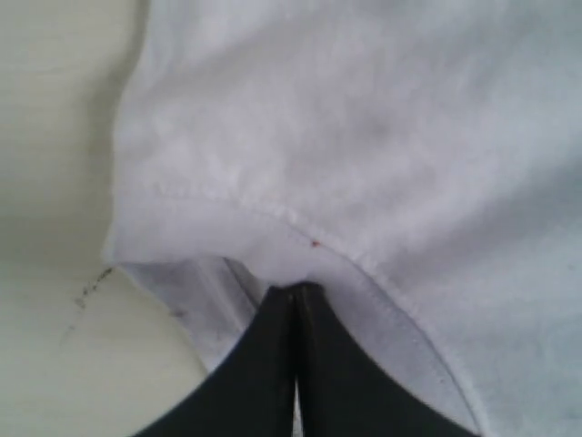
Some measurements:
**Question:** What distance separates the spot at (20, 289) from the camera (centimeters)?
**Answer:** ~15.4 cm

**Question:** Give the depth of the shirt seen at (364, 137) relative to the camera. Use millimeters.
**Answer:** ~103 mm

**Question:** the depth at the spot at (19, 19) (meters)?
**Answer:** ~0.114 m

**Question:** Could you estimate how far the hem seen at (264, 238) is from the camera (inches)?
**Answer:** ~4.7 in

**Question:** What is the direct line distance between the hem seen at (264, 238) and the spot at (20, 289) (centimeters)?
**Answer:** ~9.4 cm

